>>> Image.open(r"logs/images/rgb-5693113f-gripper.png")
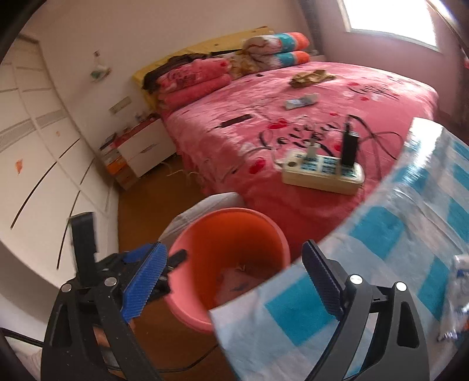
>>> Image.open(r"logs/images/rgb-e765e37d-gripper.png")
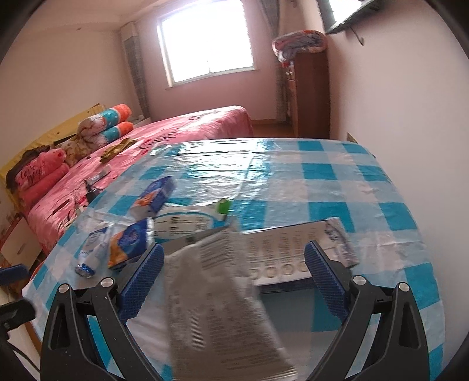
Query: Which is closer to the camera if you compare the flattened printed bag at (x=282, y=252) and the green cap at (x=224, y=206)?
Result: the flattened printed bag
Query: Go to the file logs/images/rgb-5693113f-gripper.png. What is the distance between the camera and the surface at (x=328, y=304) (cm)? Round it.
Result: 7 cm
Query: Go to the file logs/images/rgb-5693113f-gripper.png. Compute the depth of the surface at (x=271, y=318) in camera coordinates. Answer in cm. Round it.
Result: 13 cm
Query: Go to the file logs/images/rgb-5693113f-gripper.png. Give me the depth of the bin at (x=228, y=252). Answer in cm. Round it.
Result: 40 cm
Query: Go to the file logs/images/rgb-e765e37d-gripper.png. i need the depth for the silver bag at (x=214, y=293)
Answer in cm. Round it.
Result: 11 cm
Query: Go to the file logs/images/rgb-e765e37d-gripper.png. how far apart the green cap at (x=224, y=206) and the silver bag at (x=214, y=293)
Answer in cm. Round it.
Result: 12 cm
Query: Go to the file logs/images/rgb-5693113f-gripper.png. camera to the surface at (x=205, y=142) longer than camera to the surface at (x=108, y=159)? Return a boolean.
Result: false
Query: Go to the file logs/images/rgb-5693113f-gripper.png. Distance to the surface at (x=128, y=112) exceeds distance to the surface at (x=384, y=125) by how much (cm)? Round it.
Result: 116 cm
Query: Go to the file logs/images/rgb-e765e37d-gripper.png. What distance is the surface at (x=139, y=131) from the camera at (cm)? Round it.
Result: 167 cm
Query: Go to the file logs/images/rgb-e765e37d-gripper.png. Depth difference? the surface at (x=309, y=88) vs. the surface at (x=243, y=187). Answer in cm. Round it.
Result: 95 cm
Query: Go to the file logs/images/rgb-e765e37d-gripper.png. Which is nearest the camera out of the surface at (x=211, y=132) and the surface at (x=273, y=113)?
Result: the surface at (x=211, y=132)
